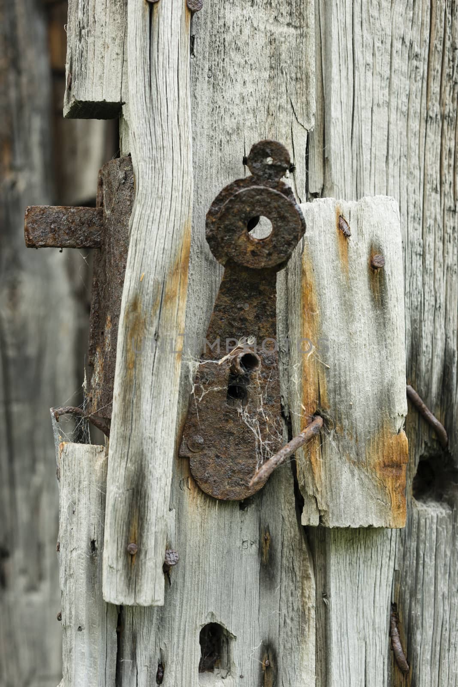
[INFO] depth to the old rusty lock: 546 mm
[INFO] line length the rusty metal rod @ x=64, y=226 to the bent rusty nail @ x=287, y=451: 194 mm
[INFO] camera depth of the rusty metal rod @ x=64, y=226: 571 mm
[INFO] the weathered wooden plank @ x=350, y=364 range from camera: 549 mm
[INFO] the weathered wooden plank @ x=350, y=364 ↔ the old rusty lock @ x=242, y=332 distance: 67 mm
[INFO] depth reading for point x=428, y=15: 610 mm
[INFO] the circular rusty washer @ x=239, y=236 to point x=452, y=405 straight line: 197 mm
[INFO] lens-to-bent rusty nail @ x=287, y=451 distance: 532 mm
